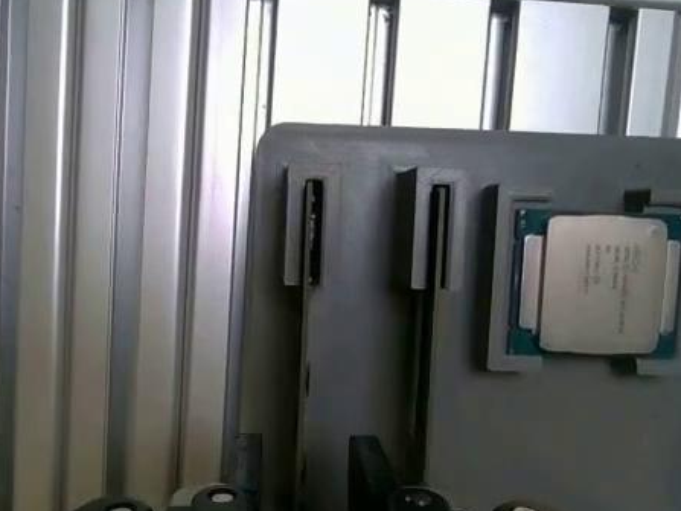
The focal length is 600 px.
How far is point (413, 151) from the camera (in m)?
0.190
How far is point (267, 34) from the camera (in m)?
0.198
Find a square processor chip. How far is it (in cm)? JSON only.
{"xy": [596, 278], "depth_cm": 18.0}
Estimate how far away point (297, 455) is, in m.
0.191
